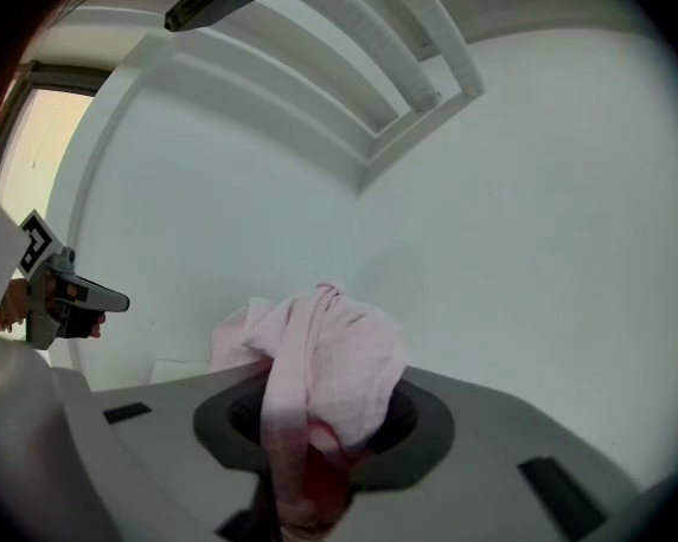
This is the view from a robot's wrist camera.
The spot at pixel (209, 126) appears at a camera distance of 0.457 m.
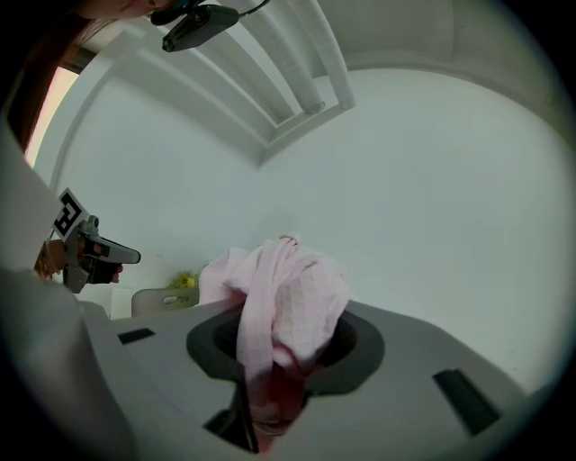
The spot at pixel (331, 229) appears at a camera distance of 0.528 m.
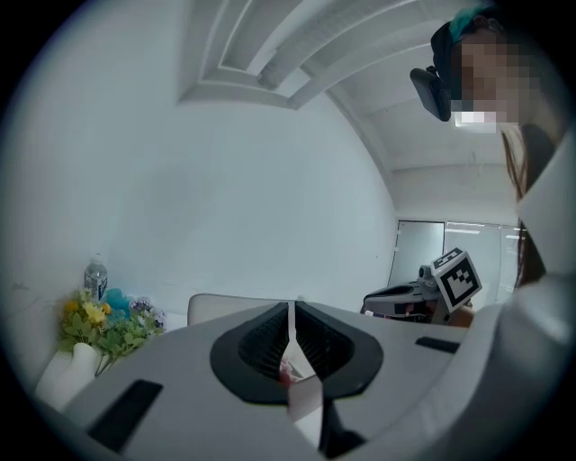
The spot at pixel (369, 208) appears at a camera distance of 1.442 m.
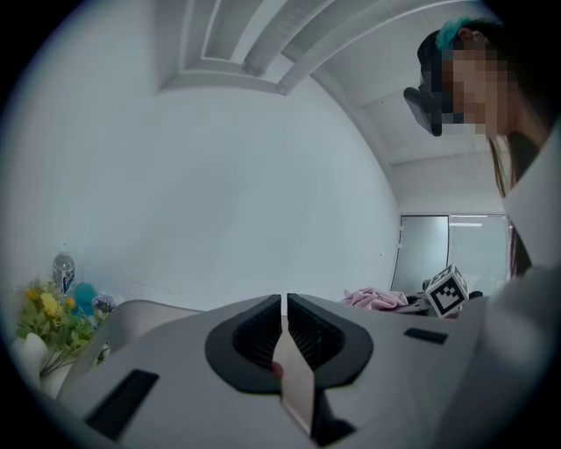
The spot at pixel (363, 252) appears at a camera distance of 1.128 m.
